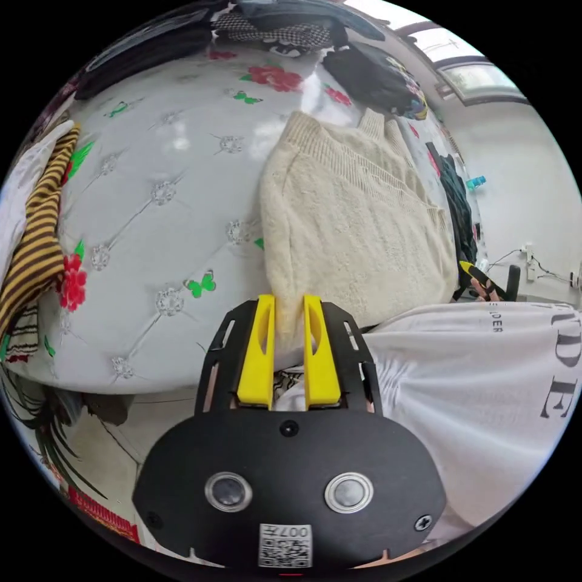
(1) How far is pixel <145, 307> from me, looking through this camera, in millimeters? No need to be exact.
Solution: 167 millimeters
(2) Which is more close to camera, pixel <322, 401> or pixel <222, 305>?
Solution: pixel <322, 401>
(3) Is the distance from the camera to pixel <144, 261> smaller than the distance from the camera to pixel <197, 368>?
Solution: yes
